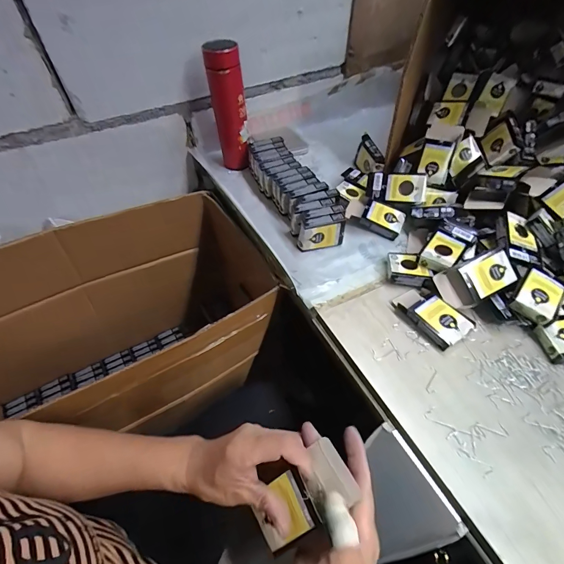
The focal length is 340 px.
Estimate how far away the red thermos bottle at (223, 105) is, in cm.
65.4
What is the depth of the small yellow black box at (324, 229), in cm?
55.3
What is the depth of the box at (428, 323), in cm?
46.8
